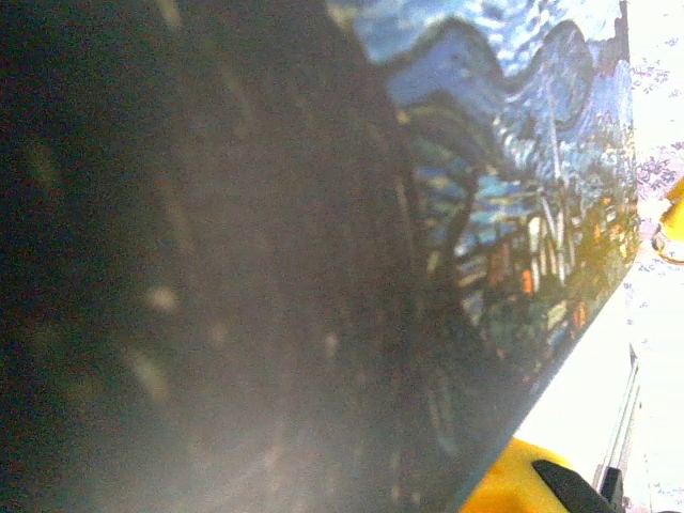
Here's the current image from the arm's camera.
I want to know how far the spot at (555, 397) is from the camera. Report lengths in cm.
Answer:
About 29.8 cm
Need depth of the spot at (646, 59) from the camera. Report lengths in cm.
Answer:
About 49.1 cm
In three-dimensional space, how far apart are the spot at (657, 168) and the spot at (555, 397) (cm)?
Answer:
About 38.1 cm
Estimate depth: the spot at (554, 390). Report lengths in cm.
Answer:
About 29.6 cm
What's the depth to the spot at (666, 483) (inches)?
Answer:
About 24.0 in
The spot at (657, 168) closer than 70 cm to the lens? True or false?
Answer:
True
